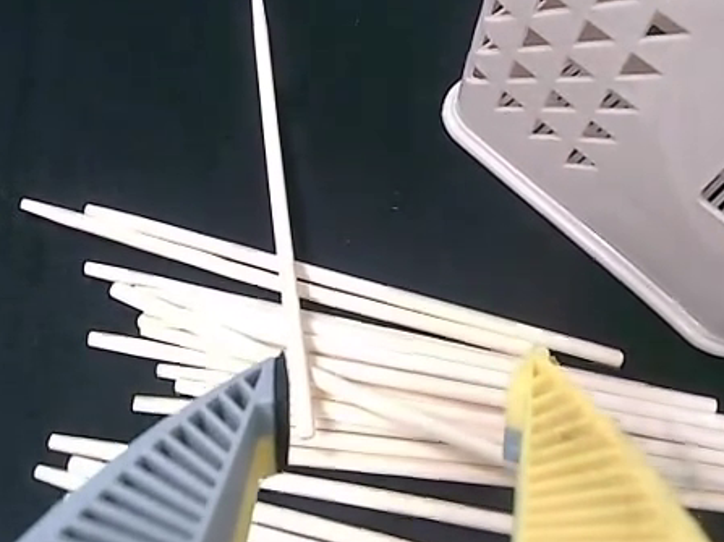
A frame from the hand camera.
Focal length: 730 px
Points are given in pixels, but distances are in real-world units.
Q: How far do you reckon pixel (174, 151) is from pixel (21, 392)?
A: approximately 10.2 cm
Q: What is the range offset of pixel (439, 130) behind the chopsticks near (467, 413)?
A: approximately 4.8 cm
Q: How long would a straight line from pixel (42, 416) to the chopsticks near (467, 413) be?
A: approximately 13.6 cm
